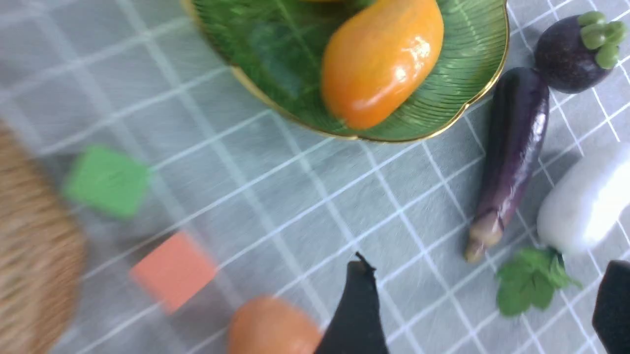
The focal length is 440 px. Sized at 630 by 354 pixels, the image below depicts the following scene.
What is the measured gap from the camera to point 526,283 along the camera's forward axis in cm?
39.9

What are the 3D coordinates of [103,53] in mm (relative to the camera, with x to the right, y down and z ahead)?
(-153, -92, 317)

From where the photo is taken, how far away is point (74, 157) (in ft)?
1.000

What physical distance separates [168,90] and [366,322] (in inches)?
11.36

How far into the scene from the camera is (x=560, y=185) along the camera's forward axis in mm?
392

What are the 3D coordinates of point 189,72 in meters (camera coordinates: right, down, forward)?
(-0.097, -0.083, 0.335)

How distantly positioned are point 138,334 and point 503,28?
35.5cm

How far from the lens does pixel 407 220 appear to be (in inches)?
15.08

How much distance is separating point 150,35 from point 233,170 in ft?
0.378

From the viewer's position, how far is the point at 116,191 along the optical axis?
0.922ft

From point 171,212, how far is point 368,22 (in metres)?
0.193

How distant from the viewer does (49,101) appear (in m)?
0.303

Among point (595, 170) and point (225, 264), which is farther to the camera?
point (595, 170)

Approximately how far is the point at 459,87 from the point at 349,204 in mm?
128

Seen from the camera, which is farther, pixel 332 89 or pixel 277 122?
pixel 277 122

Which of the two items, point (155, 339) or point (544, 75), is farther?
point (544, 75)

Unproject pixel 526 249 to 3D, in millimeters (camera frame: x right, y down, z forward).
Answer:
(186, 60, 400)

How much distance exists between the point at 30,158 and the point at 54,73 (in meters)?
0.060

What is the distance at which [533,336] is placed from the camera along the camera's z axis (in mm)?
409

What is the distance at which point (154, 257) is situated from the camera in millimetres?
278

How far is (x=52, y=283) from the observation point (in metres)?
0.238
